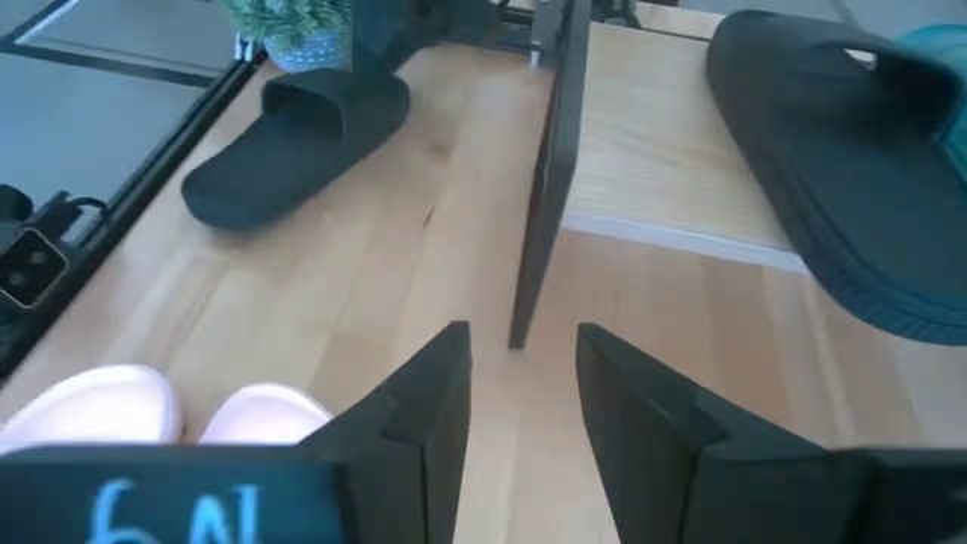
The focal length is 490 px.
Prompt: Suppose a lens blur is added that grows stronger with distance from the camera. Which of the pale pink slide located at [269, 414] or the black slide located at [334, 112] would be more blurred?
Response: the black slide

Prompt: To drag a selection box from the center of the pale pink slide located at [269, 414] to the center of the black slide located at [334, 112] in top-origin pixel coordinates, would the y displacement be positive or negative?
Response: negative

